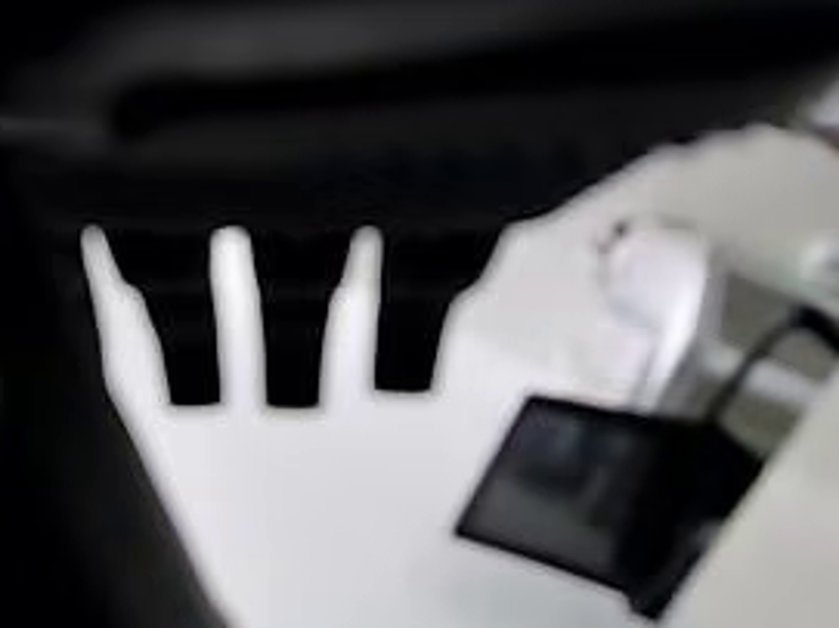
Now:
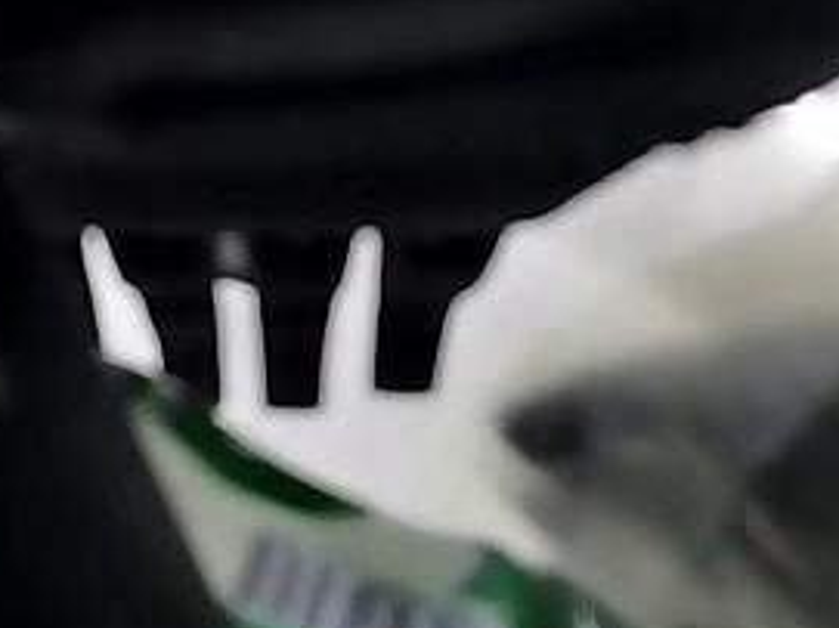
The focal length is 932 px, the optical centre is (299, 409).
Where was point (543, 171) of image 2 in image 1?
on the gripper
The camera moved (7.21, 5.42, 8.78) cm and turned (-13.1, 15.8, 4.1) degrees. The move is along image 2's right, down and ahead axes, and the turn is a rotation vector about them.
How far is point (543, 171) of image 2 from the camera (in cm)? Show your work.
Match in image 1: it moves with the camera, so can't triangulate
Estimated depth ≈ 6.5 cm
